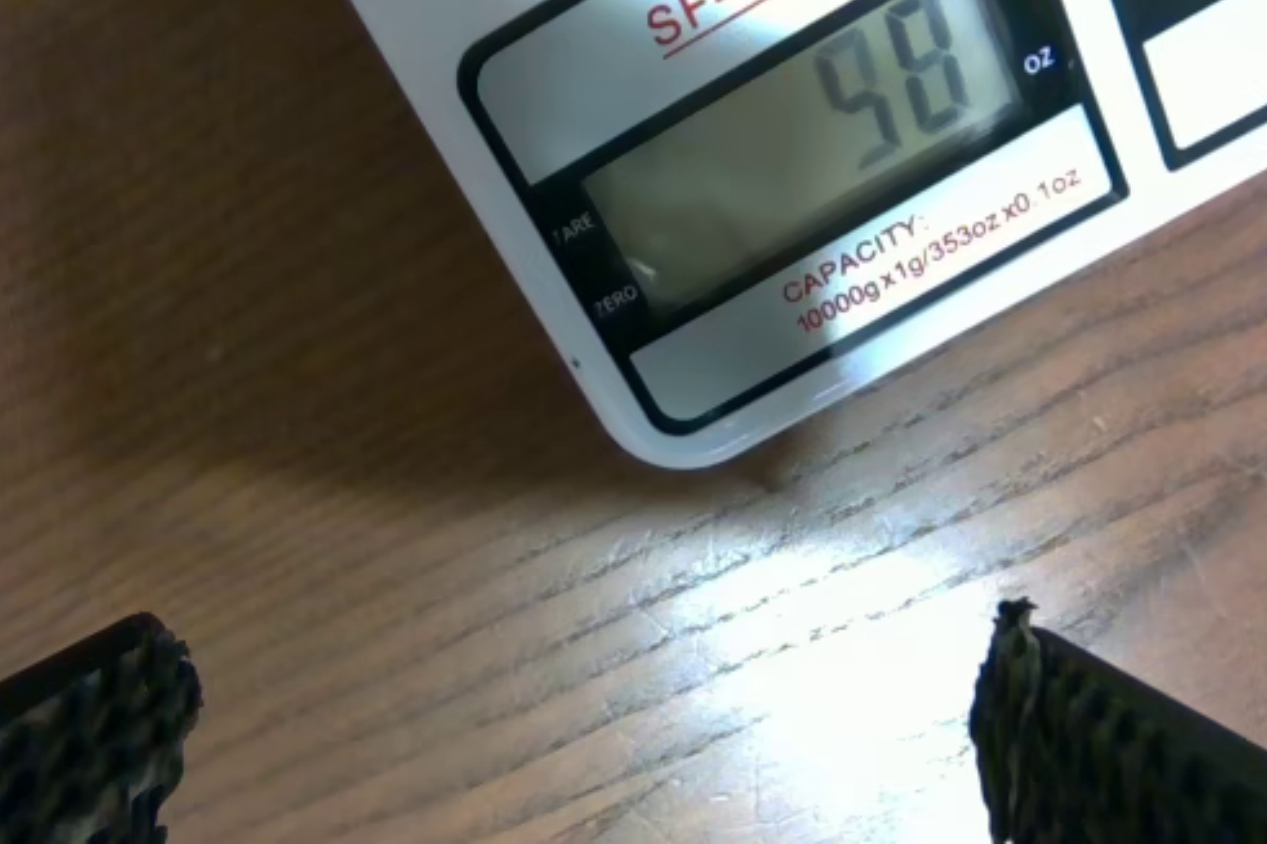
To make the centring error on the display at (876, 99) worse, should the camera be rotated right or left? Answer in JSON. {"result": "left"}
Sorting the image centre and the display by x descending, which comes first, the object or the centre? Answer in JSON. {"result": "the object"}
